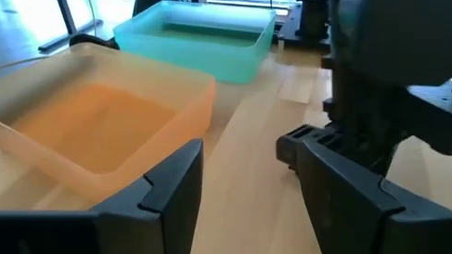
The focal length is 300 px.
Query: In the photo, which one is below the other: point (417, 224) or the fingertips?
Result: point (417, 224)
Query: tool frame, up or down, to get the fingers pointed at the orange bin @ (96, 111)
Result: down
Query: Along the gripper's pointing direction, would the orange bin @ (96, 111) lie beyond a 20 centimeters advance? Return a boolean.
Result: true
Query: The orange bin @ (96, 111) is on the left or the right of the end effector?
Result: left
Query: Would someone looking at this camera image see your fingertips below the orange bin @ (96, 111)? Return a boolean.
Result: true
